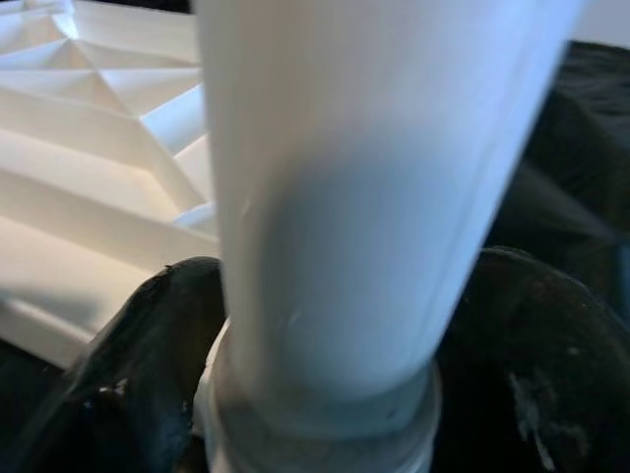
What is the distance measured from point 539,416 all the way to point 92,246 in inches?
5.88

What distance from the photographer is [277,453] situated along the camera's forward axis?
64 mm

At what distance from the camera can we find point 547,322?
62mm

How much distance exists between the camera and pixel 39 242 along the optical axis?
14.6cm

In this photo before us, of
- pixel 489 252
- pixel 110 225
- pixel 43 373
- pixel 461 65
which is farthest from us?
pixel 110 225

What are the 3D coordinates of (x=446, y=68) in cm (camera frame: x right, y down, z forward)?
(1.5, -1.9, 4.6)

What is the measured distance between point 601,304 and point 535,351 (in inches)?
0.48

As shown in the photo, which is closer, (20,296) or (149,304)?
(149,304)

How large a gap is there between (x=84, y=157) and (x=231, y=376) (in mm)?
178

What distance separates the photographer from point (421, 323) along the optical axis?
0.059m

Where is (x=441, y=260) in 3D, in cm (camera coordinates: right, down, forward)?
(1.8, 0.4, 5.6)

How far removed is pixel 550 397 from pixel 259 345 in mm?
45

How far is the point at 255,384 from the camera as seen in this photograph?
0.209 feet

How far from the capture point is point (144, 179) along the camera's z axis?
0.622 feet

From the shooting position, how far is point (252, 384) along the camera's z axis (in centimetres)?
6.4

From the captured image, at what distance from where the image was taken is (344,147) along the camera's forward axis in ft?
0.161

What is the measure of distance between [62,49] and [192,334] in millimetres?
305

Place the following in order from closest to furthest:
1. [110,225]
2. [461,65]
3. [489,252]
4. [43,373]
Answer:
[461,65], [489,252], [43,373], [110,225]

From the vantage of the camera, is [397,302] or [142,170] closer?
[397,302]

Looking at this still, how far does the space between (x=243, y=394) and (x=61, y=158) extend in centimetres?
18.5

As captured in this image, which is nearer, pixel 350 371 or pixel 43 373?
pixel 350 371

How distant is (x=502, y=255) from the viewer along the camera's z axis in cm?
7.1

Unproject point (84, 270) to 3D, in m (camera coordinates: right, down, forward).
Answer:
(-0.081, 0.013, 0.139)
